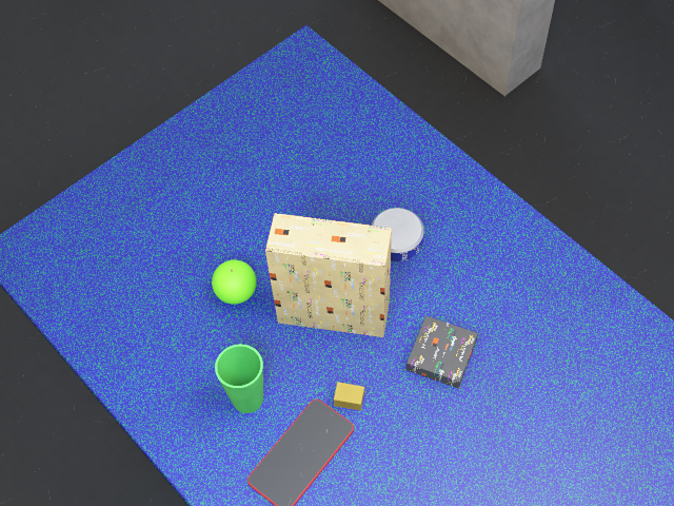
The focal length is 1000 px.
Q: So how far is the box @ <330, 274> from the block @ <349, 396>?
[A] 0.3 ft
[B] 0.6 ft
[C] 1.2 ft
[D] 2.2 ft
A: [B]
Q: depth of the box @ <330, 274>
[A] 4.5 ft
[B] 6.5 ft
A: [A]
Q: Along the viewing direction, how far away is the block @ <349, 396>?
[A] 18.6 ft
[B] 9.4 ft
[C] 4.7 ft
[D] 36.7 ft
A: [C]
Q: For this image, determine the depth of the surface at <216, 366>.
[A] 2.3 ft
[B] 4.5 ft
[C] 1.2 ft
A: [B]
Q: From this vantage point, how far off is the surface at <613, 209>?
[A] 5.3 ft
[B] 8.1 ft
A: [B]
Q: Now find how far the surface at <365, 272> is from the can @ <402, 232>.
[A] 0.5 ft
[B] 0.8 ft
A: [B]
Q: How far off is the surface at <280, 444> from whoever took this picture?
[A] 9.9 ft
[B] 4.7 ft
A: [B]
